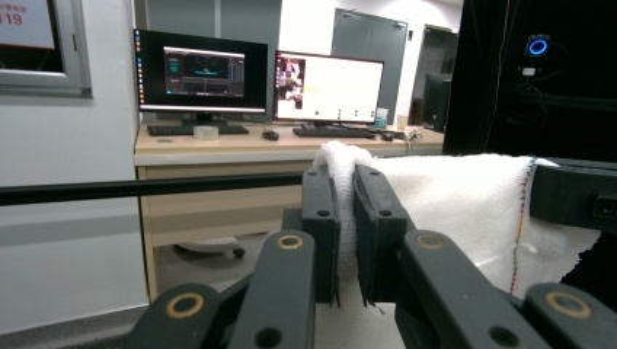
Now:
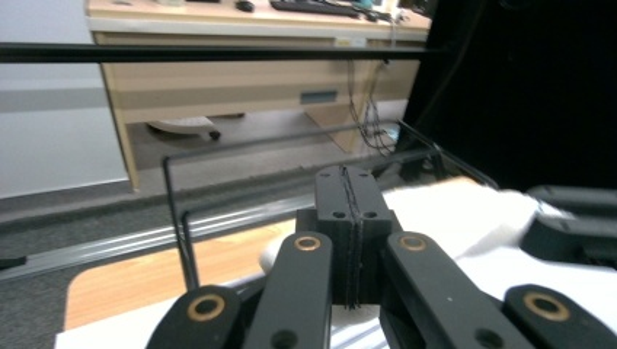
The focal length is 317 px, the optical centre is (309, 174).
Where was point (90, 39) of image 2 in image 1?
[133, 174]
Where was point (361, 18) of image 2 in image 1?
[377, 138]
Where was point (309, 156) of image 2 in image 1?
hidden
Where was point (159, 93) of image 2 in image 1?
[188, 217]
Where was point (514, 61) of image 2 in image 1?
hidden
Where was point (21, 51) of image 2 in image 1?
[72, 191]
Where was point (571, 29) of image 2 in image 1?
[584, 140]
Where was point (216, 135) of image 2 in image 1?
[239, 253]
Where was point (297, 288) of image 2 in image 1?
on the gripper
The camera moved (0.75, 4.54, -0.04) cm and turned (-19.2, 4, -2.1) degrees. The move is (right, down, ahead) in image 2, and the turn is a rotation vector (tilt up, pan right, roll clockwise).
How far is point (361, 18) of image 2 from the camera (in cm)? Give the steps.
In image 1: (377, 138)
Lens distortion: small
With the camera's turn undone = (377, 138) rotated by (19.2, -4, 2.1) degrees = (363, 25)
Disparity in y = 25 − 18 = 7 px, too small to triangulate
Estimated depth ≈ 155.3 cm
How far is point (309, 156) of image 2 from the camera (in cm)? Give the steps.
In image 1: hidden, so can't triangulate
Estimated depth ≈ 184.1 cm
